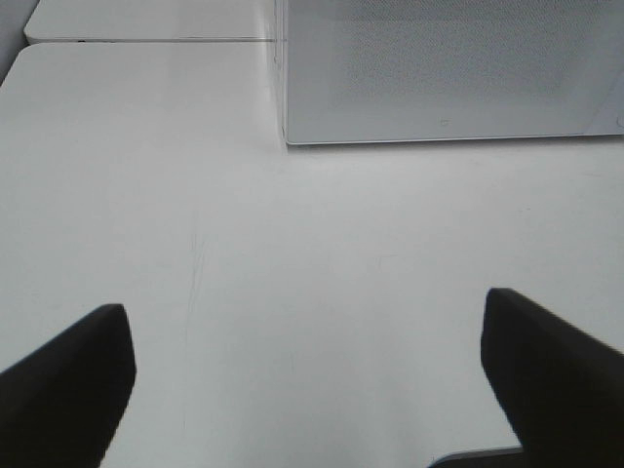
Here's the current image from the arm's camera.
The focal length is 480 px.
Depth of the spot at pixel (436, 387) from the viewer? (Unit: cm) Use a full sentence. The distance from the camera to the spot at pixel (436, 387) is 37.3 cm.
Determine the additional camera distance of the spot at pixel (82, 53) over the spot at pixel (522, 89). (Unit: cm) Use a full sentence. The extra depth of the spot at pixel (82, 53) over the spot at pixel (522, 89) is 15.8 cm.
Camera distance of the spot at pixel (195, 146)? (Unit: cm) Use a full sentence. Along the camera's viewing axis, the spot at pixel (195, 146) is 54.8 cm out.
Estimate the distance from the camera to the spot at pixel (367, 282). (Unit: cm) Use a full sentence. Looking through the camera, the spot at pixel (367, 282) is about 43.4 cm away.
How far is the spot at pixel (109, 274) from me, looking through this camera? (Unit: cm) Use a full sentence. The distance from the camera to the spot at pixel (109, 274) is 43.2 cm.
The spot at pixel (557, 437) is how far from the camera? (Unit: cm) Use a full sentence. The spot at pixel (557, 437) lies at roughly 9.2 cm from the camera.
